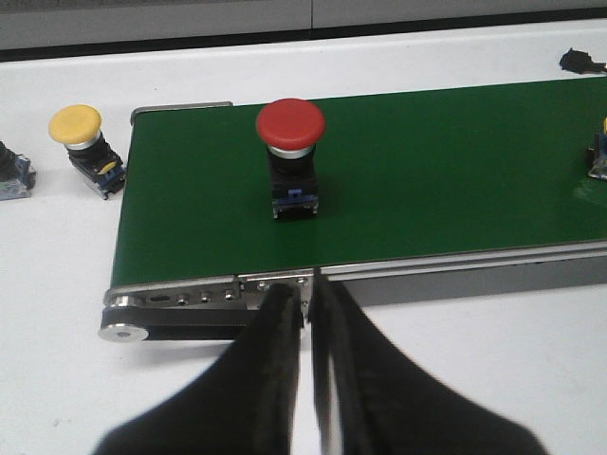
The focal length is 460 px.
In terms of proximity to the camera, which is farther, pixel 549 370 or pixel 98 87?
pixel 98 87

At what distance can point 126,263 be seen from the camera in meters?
0.29

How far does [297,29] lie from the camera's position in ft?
1.73

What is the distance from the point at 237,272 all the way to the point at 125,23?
0.34 meters

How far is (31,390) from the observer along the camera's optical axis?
31.6 centimetres

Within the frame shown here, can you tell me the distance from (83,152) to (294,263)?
19.4 cm

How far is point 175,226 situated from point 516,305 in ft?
0.83

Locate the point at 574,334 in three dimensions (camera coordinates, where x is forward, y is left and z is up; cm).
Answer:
(33.5, -19.3, -9.1)

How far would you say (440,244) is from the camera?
0.30 metres

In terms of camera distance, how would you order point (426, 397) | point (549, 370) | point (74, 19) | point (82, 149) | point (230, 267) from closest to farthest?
1. point (426, 397)
2. point (230, 267)
3. point (549, 370)
4. point (82, 149)
5. point (74, 19)

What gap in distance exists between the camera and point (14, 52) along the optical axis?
507 mm

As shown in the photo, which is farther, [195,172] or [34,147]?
[34,147]

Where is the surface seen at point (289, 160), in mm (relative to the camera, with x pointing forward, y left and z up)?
(266, 8, 26)

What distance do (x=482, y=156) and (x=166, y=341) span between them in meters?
0.27

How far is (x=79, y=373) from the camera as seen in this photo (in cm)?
32.2

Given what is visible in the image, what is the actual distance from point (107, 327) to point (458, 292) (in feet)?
0.78

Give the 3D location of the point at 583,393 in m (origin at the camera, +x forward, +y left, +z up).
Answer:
(0.311, -0.186, -0.125)

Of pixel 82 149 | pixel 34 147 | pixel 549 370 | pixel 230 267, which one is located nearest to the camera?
pixel 230 267

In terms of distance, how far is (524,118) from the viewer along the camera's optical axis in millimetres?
364

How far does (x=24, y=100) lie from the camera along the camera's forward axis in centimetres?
47.5

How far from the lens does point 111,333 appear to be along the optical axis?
274 millimetres

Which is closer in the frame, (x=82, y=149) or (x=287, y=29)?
(x=82, y=149)

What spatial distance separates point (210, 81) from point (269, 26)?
97 mm
